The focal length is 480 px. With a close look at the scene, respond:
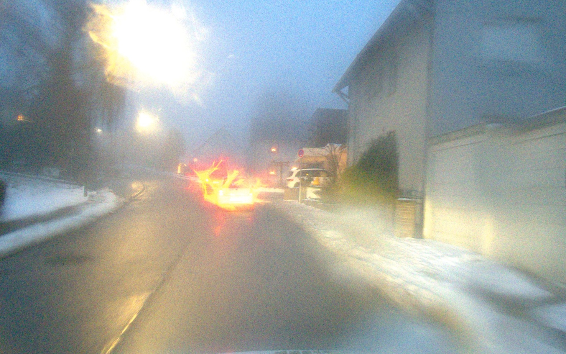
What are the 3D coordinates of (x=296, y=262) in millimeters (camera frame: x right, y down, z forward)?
(158, 1493, 8445)

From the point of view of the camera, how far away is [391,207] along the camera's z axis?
46.1 ft

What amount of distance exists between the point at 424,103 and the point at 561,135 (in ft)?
27.1

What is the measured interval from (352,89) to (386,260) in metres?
19.0

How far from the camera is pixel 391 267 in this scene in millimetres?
8024

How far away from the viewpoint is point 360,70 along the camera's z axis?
78.6 feet

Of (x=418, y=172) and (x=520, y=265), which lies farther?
(x=418, y=172)

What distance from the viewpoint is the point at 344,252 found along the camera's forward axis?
947 cm

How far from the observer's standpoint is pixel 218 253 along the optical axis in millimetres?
9244

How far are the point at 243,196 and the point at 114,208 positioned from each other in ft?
16.8

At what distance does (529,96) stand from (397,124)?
15.4 ft

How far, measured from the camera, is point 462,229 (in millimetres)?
9843

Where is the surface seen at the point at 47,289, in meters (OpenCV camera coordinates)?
(-3.17, 1.45, 6.26)

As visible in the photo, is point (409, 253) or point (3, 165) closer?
point (409, 253)

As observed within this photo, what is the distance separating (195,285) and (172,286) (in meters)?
0.36

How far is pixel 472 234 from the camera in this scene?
375 inches

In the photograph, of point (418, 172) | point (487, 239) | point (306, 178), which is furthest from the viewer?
point (306, 178)

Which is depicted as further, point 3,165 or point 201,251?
point 3,165

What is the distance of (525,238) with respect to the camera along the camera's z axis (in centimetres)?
770

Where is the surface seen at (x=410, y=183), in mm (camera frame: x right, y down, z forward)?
(4181, 293, 16176)

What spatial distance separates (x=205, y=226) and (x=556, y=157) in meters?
9.43

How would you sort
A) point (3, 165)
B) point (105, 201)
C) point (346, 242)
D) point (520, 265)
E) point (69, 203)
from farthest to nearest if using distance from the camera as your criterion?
point (3, 165) > point (105, 201) > point (69, 203) > point (346, 242) > point (520, 265)

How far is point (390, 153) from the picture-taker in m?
14.7
